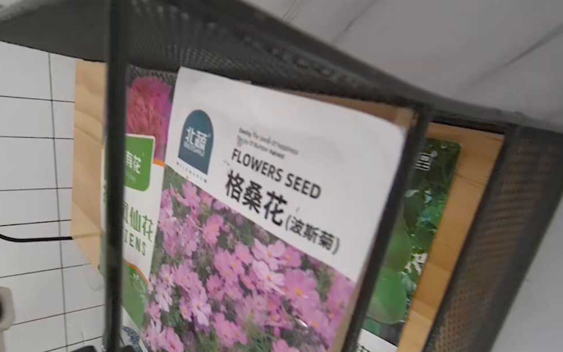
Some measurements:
Which sits closer to the camera, the spot at (500, 319) or the spot at (254, 87), in this frame? -> spot at (254, 87)
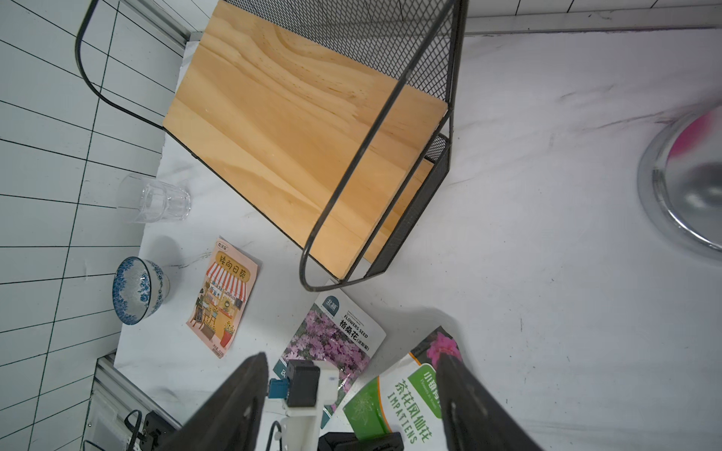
Which sits closer to the camera, the spot at (253, 318) or the spot at (502, 20), in this frame? -> spot at (502, 20)
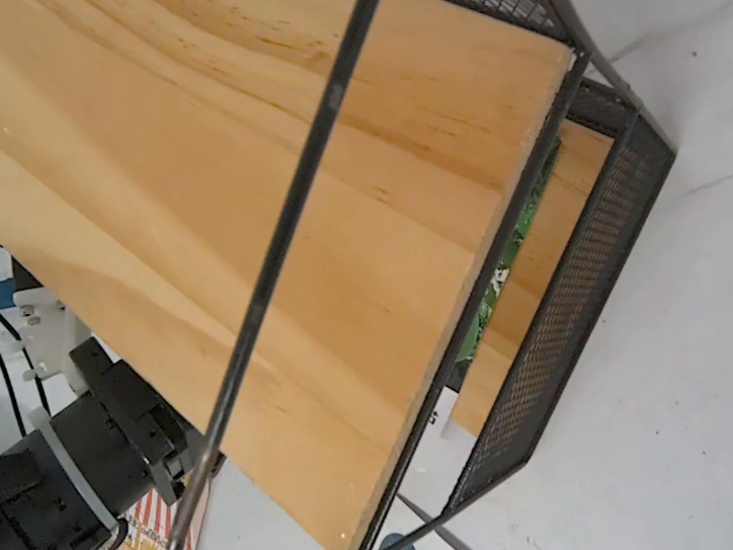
Which sits closer to the camera, the spot at (435, 255) or the spot at (668, 103), in this frame? -> spot at (435, 255)
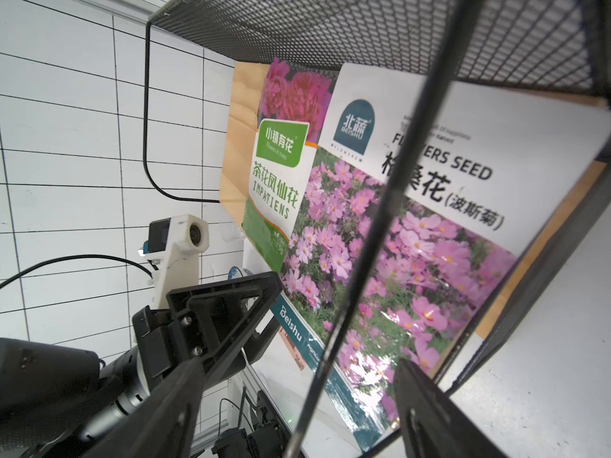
Which sits closer to the camera, the spot at (240, 29) or the spot at (393, 281), in this frame? -> spot at (393, 281)
